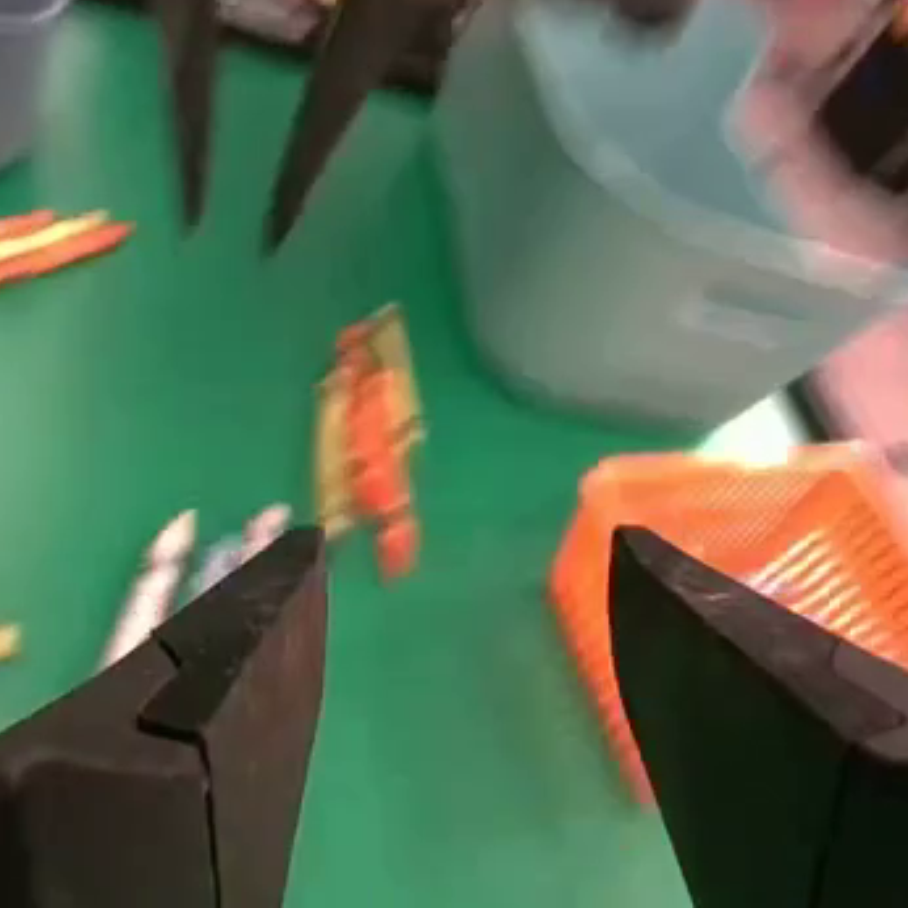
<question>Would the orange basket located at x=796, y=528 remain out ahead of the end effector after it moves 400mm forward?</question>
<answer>no</answer>
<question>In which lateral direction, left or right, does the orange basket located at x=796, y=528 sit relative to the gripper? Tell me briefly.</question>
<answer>Pretty sure it's right.</answer>
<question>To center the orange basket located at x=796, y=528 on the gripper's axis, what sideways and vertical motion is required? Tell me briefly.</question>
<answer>You'd move 160mm right and 117mm down.</answer>
